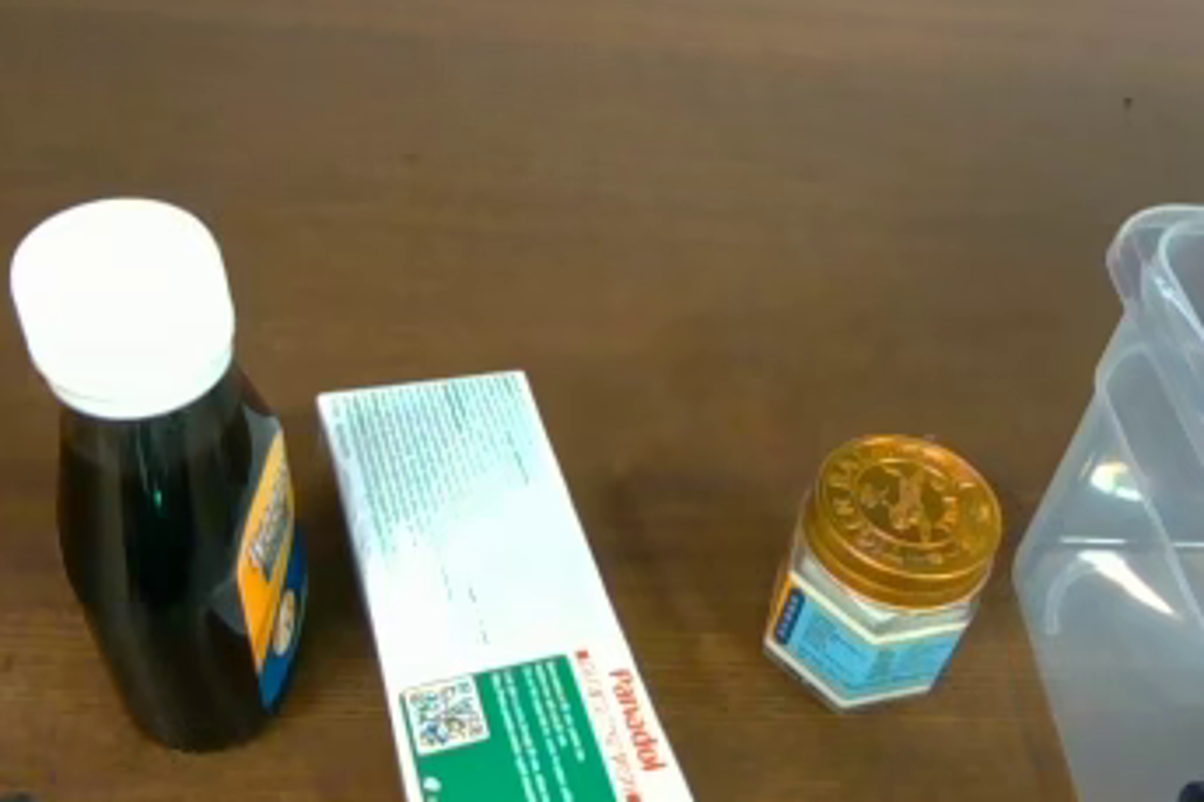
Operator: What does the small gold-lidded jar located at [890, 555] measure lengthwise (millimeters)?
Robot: 62 millimeters
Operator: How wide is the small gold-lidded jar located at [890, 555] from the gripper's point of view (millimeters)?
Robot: 38 millimeters
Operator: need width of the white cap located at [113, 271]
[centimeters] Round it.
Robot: 3 centimeters
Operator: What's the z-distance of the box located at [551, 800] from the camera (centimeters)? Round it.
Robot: 21 centimeters
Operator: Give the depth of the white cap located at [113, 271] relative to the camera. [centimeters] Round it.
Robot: 17 centimeters
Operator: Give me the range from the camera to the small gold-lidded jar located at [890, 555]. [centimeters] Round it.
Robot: 23 centimeters
